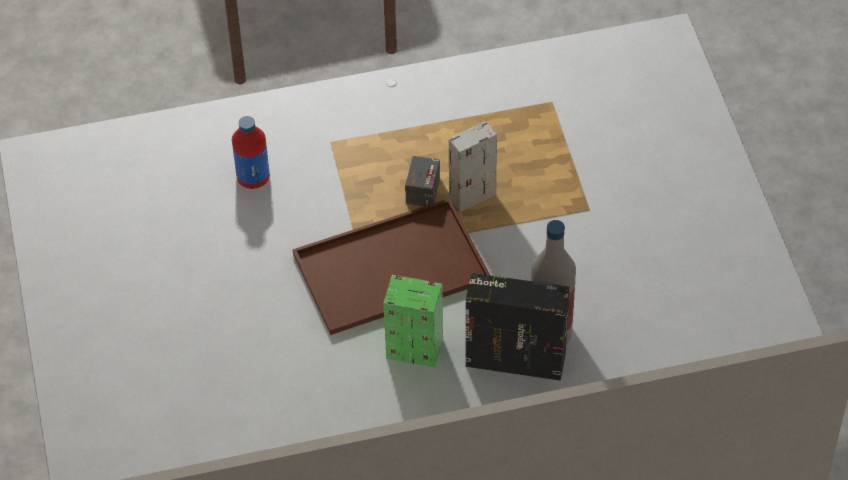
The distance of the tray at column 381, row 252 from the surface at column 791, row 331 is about 0.7 metres.
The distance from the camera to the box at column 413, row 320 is 3.8 metres.
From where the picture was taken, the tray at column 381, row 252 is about 4.0 metres away.
